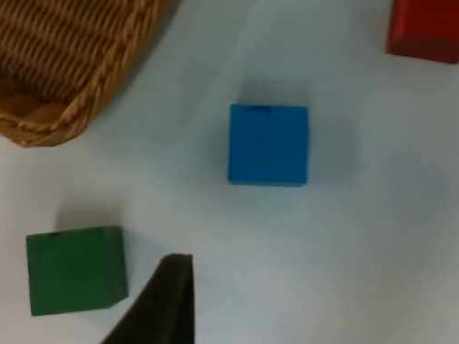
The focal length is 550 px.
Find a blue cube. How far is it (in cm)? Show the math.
Pixel: (269, 135)
Opposite edges: (267, 185), (270, 106)
Span in pixels = √((270 - 267)² + (185 - 106)²) = 79 px
Physical span ≈ 5.0 cm
Depth = focal length × physical span / span in pixels = 550 × 5.0 / 79 = 34.8 cm
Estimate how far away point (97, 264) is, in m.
0.339
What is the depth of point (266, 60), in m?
0.402
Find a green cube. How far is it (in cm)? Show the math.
Pixel: (77, 269)
Opposite edges: (29, 275), (124, 266)
Span in pixels = √((124 - 29)² + (275 - 266)²) = 95 px
Physical span ≈ 6.2 cm
Depth = focal length × physical span / span in pixels = 550 × 6.2 / 95 = 35.9 cm
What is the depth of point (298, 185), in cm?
35.7
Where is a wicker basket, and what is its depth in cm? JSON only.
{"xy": [49, 0], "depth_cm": 40.8}
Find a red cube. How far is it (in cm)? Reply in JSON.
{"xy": [438, 10], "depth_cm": 35.0}
